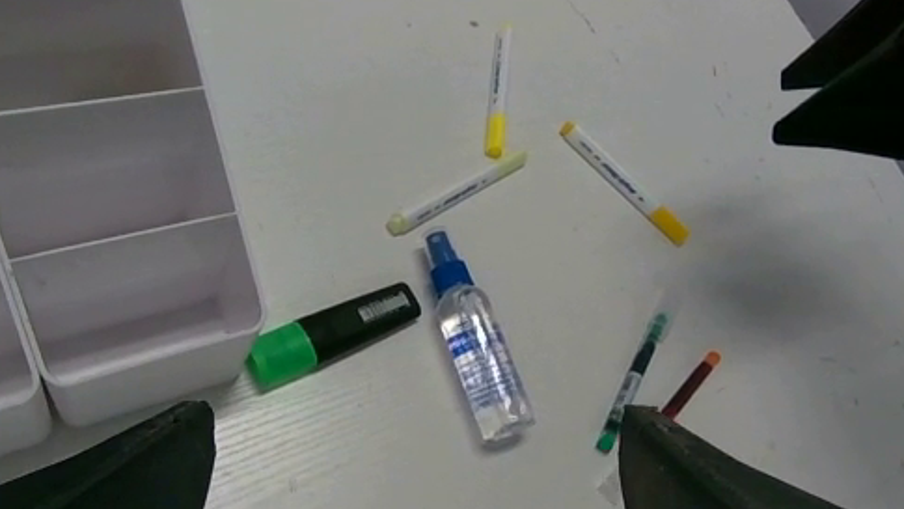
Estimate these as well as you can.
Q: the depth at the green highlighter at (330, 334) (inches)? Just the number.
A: 15.7
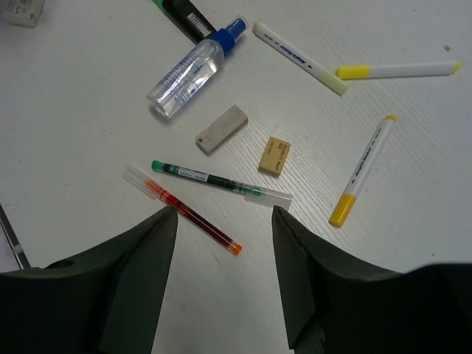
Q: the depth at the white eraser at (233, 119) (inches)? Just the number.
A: 11.4
